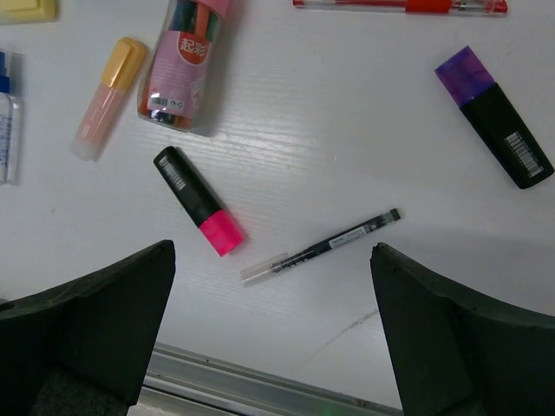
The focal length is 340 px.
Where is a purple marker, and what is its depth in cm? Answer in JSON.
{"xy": [494, 117], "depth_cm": 22.9}
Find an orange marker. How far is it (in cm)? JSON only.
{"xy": [107, 95], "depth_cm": 29.9}
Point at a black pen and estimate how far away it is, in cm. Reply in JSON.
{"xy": [324, 246], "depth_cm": 27.4}
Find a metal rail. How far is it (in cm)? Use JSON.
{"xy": [261, 385], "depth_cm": 30.8}
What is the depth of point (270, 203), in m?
0.287
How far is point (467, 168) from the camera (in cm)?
24.8
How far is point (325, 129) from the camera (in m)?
0.270
